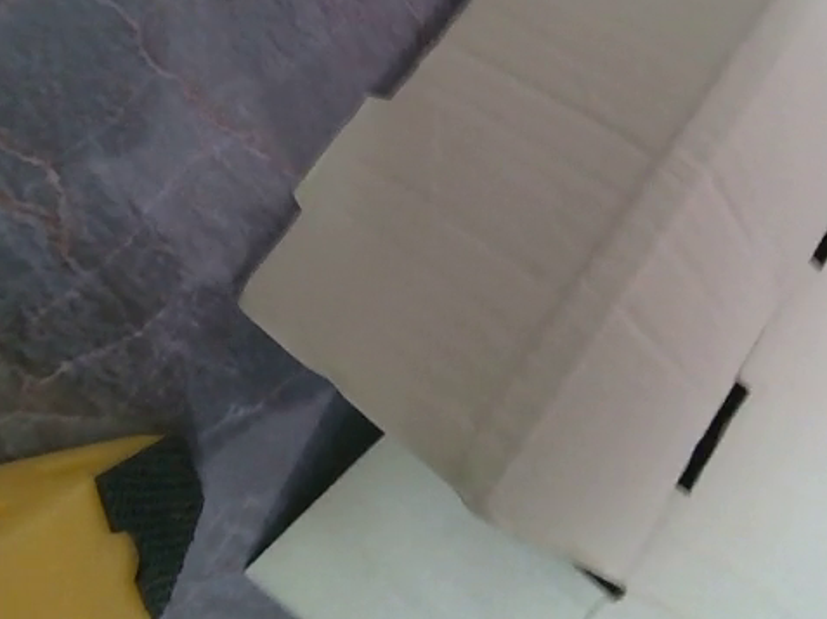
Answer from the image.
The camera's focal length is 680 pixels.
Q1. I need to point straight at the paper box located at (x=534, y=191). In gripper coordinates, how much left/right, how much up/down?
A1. It's 0.2 cm right and 3.6 cm up in the gripper's frame.

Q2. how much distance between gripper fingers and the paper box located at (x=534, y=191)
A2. It measures 3.8 cm.

